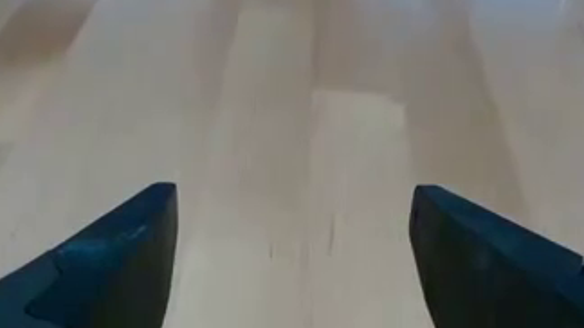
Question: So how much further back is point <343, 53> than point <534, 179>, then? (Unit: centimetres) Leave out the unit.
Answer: 5.9

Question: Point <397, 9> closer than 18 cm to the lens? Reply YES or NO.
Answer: NO

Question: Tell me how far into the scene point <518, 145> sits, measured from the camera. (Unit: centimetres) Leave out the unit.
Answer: 28.1

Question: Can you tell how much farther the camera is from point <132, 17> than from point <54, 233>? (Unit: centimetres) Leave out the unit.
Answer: 11.0

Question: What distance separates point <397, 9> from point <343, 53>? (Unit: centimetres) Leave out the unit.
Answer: 6.0

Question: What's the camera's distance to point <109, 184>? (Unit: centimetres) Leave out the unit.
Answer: 25.1

